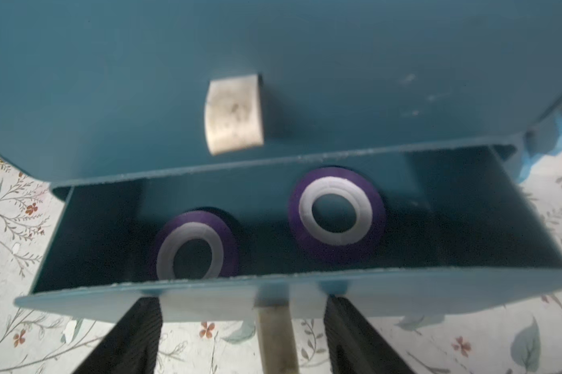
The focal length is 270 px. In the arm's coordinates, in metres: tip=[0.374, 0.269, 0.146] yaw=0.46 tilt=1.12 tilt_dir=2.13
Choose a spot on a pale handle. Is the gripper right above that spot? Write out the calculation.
Pale handle: pixel (275, 341)
Where the gripper would land: (250, 322)
Error right in the image ≈ 0.009 m
Error up in the image ≈ -0.006 m
Image right, in the arm's axes = (cos(yaw), sin(yaw)) = (cos(0.46), sin(0.46)) = (0.896, 0.444)
Image up, in the arm's axes = (-sin(yaw), cos(yaw)) = (-0.444, 0.896)
Move = error right × image right + error up × image up = 0.009 × (0.896, 0.444) + (-0.006) × (-0.444, 0.896) = (0.011, -0.001) m
Goal = tip + move = (0.374, 0.269) + (0.011, -0.001) = (0.385, 0.268) m
Length of the move = √(0.011² + (-0.001)²) = 0.011 m
Lined up (within 0.02 m)? 0.011 < 0.02, so yes
